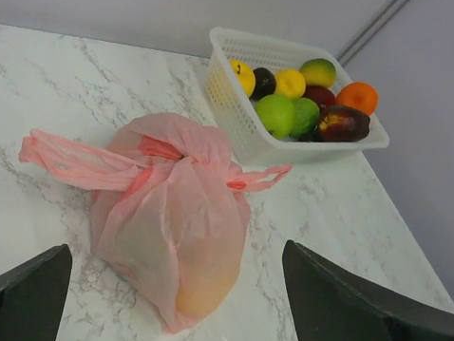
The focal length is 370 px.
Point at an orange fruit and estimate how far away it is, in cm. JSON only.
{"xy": [358, 95], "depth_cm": 70.6}
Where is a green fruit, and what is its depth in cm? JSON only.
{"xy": [275, 107], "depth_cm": 65.1}
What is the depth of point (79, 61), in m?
0.608
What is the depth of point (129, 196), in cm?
38.7
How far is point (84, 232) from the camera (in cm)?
45.9
